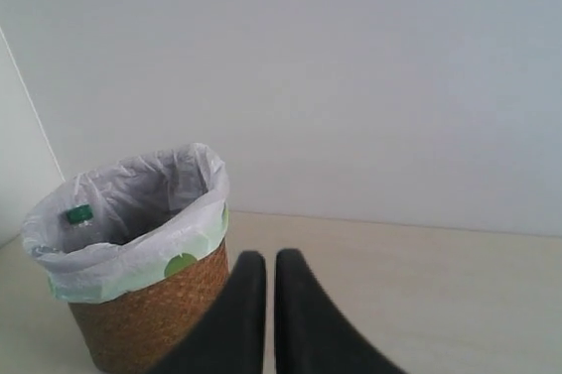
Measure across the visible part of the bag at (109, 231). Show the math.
Physical size ~ 23.8 cm
Edges: (34, 259), (228, 188)
Apparent size = sqrt((228 - 34)**2 + (259 - 188)**2) = 207 px
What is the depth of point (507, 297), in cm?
67.0
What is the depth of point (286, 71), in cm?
78.8
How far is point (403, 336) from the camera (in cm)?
64.7
